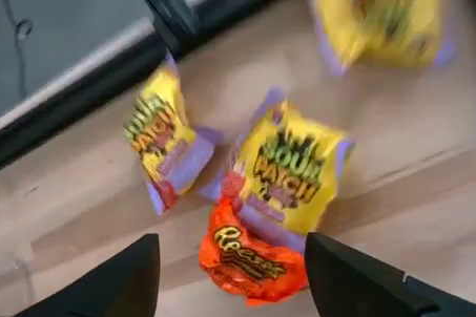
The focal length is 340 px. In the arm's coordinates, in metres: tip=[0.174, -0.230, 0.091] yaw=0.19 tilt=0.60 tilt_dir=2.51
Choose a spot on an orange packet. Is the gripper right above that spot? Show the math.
Orange packet: at (246, 257)
Where the gripper would land: (288, 232)
Gap right in the picture ≈ -0.022 m
Gap up in the picture ≈ -0.013 m
Picture right, in the arm's axes = (cos(yaw), sin(yaw)) = (cos(0.19), sin(0.19)) = (0.982, 0.189)
Picture up, in the arm's axes = (-sin(yaw), cos(yaw)) = (-0.189, 0.982)
Move = gap right * picture right + gap up * picture up = -0.022 * (0.982, 0.189) + (-0.013) * (-0.189, 0.982) = (-0.019, -0.017) m
Target = tip + move = (0.174, -0.230) + (-0.019, -0.017) = (0.155, -0.247) m
Length of the move = sqrt((-0.019)^2 + (-0.017)^2) = 0.025 m
Lined up (within 0.02 m)? 0.025 >= 0.02, so no
